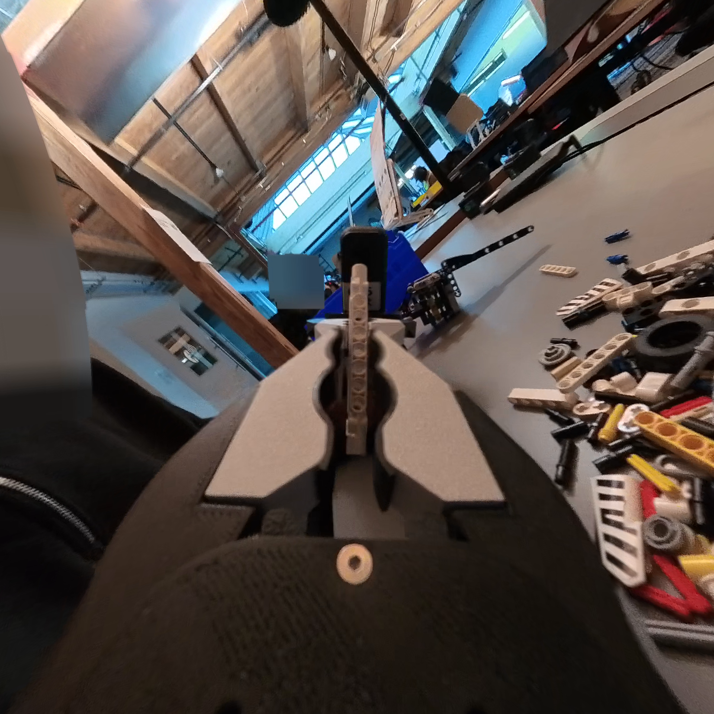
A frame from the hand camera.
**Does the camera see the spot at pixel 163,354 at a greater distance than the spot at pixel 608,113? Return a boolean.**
true

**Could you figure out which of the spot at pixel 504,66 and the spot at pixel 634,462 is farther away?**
the spot at pixel 504,66

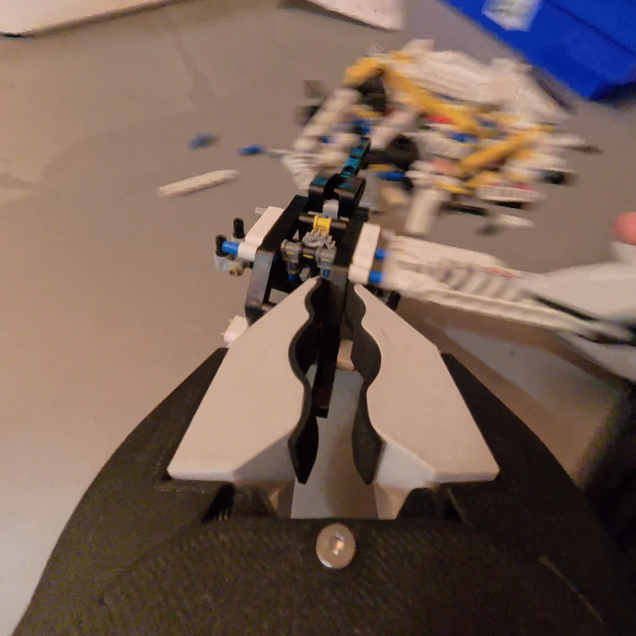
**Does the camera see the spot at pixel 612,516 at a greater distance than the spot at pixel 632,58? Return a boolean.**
false

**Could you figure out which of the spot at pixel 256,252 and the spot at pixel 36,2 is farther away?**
the spot at pixel 36,2

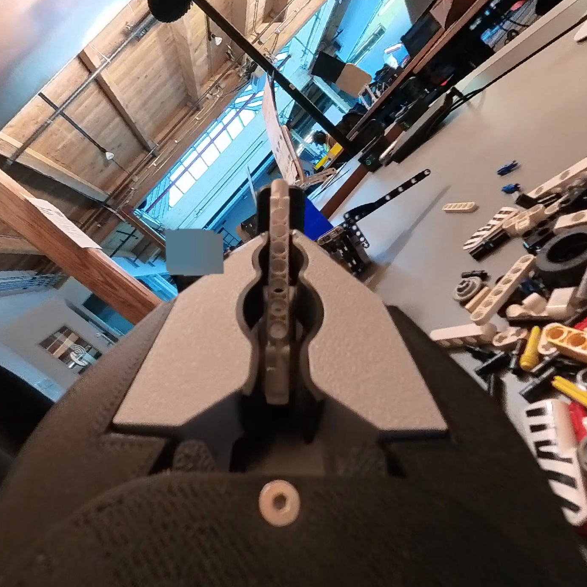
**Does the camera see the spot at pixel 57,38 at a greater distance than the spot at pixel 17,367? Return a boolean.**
false

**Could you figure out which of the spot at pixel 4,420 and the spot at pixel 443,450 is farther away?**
the spot at pixel 4,420

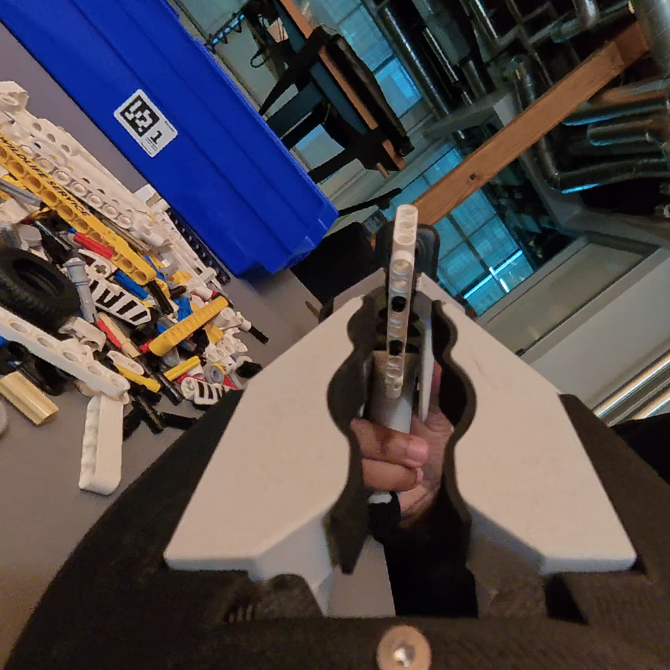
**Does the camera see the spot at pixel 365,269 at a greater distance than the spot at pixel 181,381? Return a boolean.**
true

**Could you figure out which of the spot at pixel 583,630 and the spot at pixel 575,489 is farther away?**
the spot at pixel 575,489

